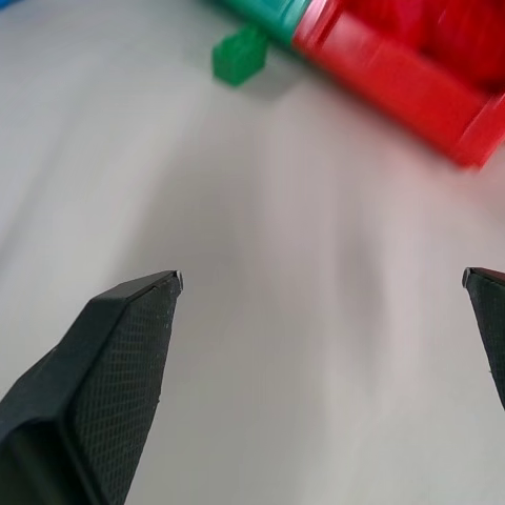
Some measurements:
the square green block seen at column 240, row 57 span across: 25 mm.
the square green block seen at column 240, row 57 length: 37 mm.
